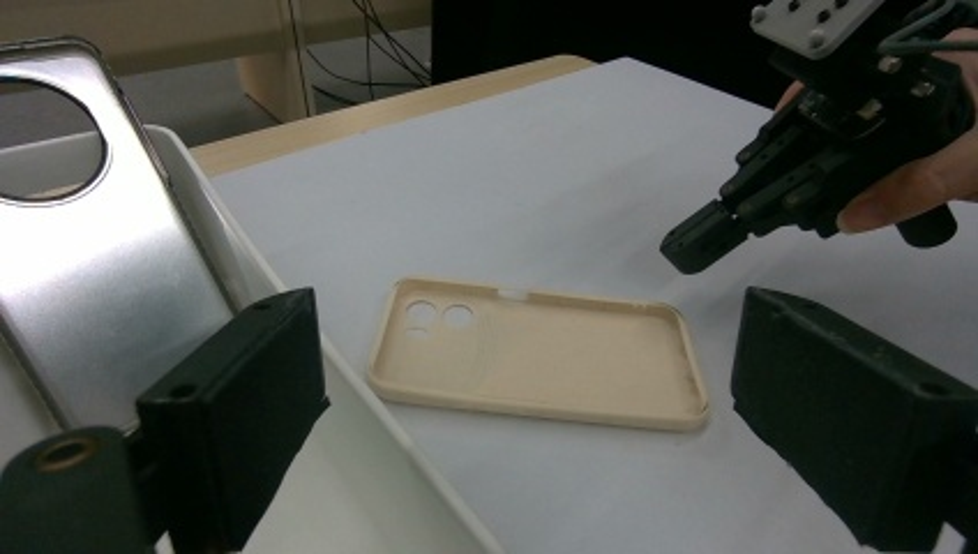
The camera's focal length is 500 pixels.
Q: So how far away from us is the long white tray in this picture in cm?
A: 14.5cm
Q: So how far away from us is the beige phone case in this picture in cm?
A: 26.9cm
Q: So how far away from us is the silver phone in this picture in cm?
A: 21.9cm
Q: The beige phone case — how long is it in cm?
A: 17.1cm
